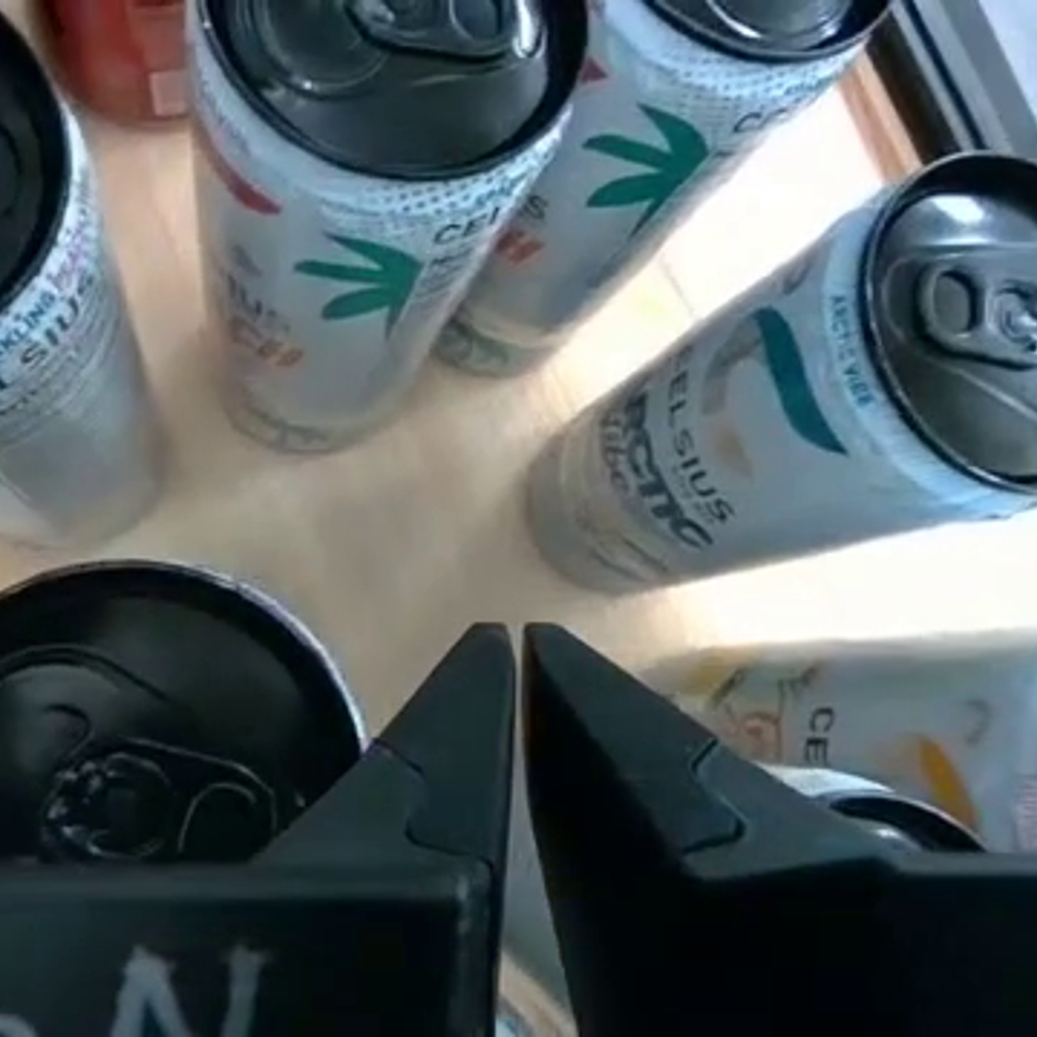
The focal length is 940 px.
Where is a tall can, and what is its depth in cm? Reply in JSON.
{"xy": [920, 387], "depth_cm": 13.5}
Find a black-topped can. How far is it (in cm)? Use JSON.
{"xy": [119, 724], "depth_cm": 10.2}
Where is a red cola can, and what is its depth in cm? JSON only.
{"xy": [119, 41], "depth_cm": 23.5}
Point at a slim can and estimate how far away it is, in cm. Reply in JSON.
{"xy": [710, 67], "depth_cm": 14.0}
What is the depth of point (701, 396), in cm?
17.5
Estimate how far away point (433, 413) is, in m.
0.281
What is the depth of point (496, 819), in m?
0.064
